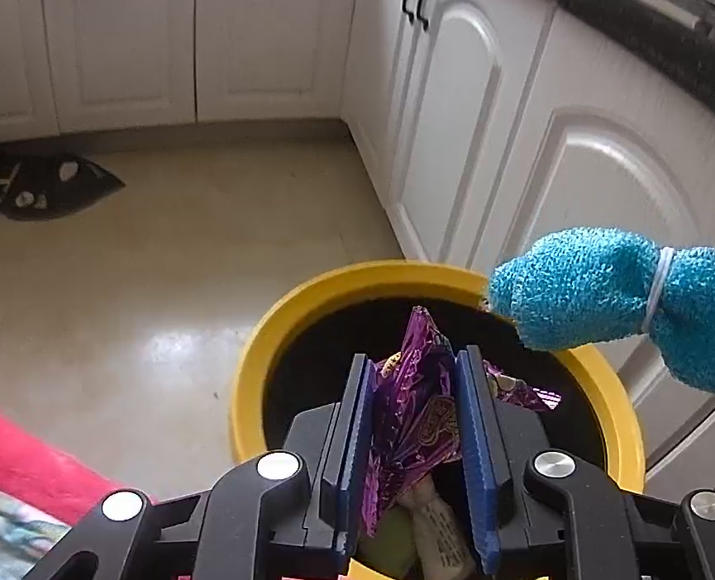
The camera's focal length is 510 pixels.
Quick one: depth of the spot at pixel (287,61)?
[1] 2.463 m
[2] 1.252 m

2

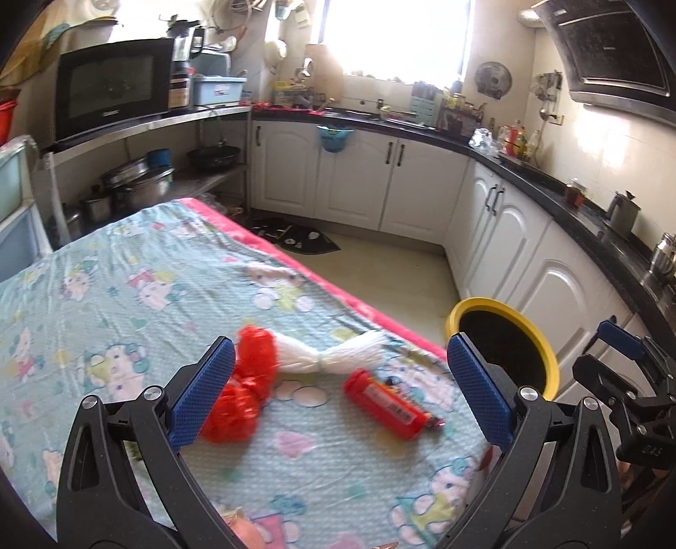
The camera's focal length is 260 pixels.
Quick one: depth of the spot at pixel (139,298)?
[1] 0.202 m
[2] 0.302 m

2

